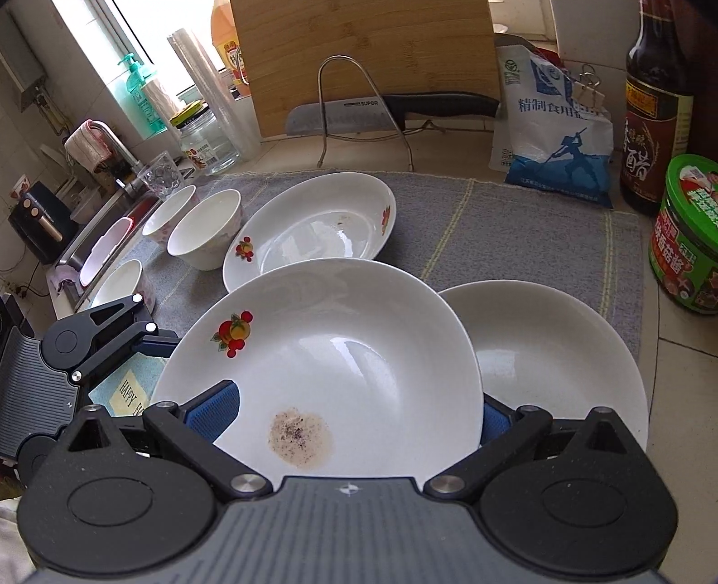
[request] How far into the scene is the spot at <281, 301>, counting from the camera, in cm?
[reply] About 18.3 cm.
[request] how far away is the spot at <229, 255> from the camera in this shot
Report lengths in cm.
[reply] About 33.3 cm.
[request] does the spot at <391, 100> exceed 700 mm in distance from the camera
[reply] No.
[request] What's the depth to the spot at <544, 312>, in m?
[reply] About 0.190 m.
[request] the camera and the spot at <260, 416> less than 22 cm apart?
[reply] Yes.
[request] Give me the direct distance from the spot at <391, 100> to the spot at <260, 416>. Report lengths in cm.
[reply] About 33.7 cm.
